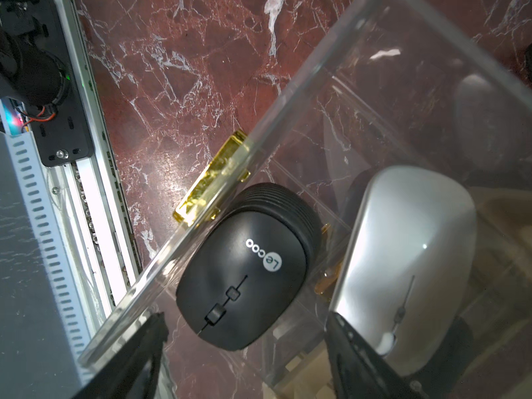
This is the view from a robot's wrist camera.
(1) In a Ken Burns effect going from the silver mouse located at 401,284 to the black mouse located at 241,281, does the view drift left or right?
Solution: left
(2) A hand reaching in from which edge of the photo is less likely to knock the silver mouse located at 401,284, right or left?
Solution: left
